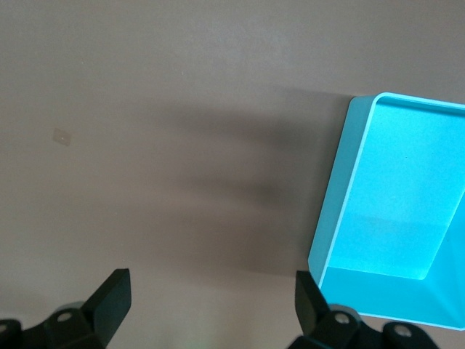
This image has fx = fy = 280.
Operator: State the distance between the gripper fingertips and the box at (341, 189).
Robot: 10.8 inches
